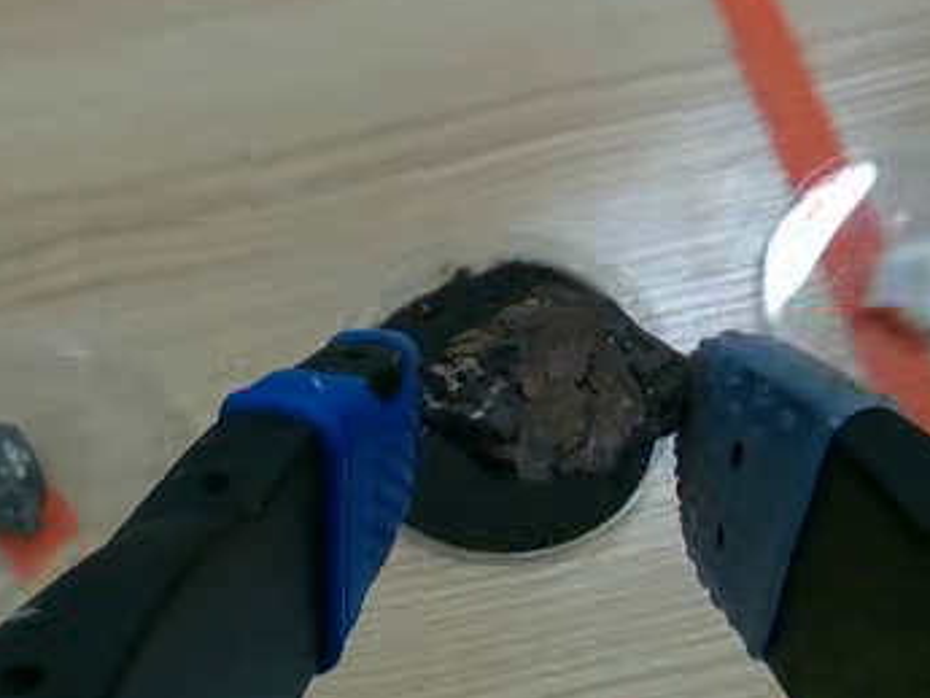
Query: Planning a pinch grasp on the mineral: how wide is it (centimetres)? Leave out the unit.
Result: 2.6
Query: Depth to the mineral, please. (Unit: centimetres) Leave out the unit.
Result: 14.2
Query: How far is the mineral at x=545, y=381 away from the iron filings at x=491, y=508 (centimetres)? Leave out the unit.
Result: 13.7
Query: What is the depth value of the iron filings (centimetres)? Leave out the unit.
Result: 27.4
